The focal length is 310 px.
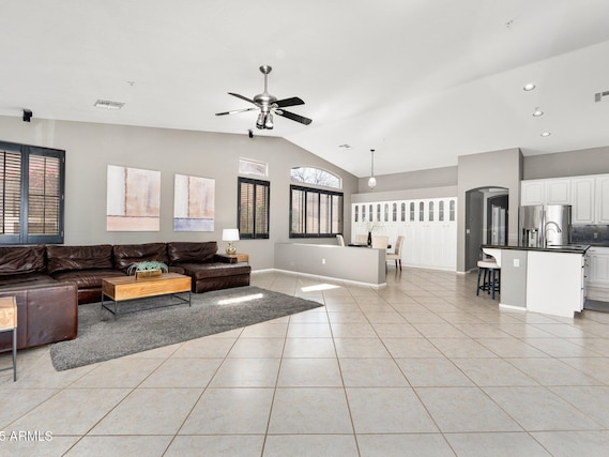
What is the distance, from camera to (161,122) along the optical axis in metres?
6.01

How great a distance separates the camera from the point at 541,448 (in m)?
1.60

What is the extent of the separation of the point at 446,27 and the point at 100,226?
20.1 feet

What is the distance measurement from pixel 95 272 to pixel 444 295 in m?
5.63

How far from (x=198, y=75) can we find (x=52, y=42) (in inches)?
57.5

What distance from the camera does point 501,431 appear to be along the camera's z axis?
175 cm

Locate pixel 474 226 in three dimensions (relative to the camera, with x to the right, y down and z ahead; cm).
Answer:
(469, -6, 835)

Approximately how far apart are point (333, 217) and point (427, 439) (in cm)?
844

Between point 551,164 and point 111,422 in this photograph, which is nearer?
point 111,422

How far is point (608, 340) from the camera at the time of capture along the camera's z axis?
10.4 ft

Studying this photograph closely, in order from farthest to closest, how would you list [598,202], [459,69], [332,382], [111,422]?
1. [598,202]
2. [459,69]
3. [332,382]
4. [111,422]

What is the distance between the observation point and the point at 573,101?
4.98 metres

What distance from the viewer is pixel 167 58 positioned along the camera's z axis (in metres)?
3.67

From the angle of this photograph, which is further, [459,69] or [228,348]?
[459,69]

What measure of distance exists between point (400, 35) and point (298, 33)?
3.81ft

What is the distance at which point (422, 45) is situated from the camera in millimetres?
3675

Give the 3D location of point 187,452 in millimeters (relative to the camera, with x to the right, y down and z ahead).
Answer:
(-603, 1164, 1644)

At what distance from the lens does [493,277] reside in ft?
16.1

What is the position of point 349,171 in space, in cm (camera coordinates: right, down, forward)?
(151, -188, 1026)

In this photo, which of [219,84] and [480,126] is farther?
[480,126]

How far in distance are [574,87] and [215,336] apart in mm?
6268

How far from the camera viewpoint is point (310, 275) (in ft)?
23.8

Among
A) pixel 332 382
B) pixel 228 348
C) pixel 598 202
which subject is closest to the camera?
pixel 332 382
